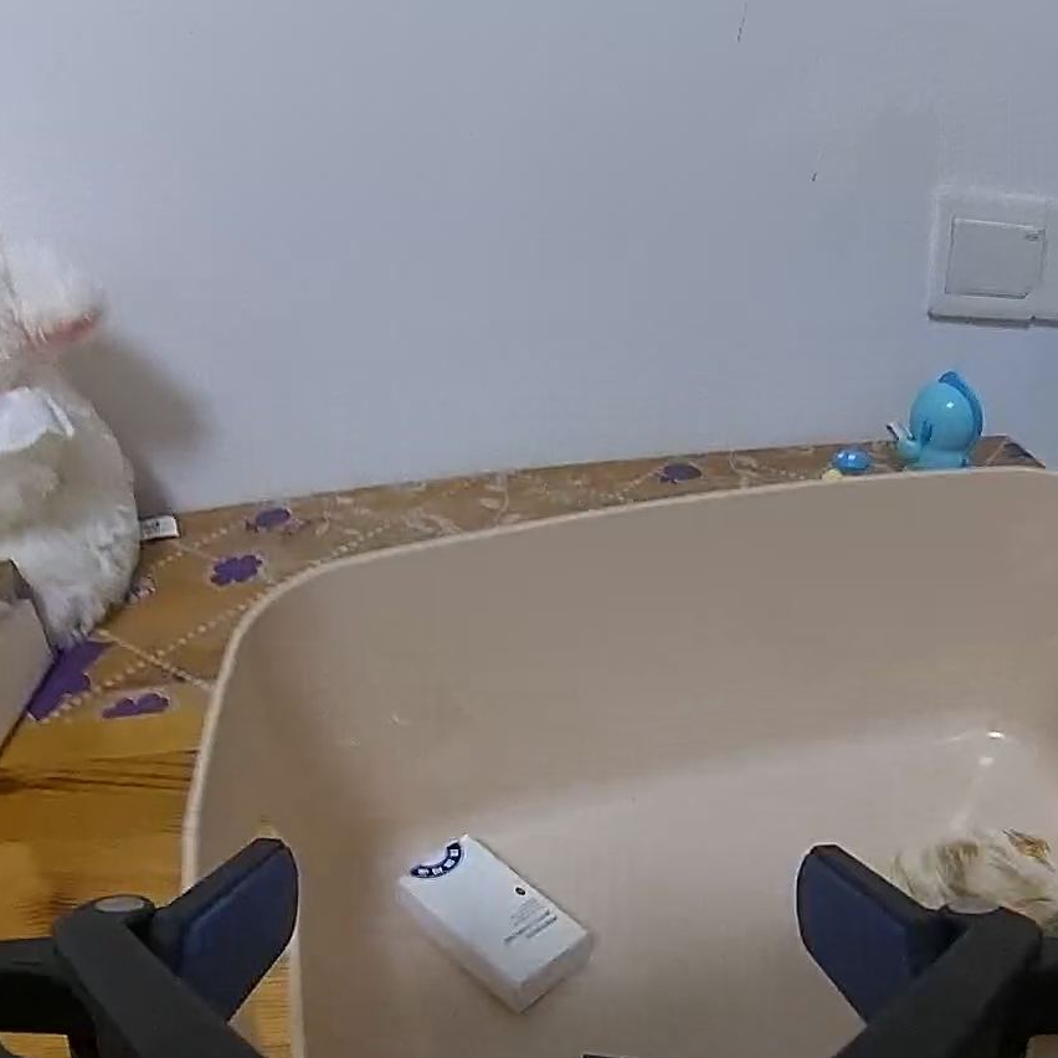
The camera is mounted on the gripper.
To fit around the small white box located at x=483, y=913, the fingers should spread 3 centimetres.
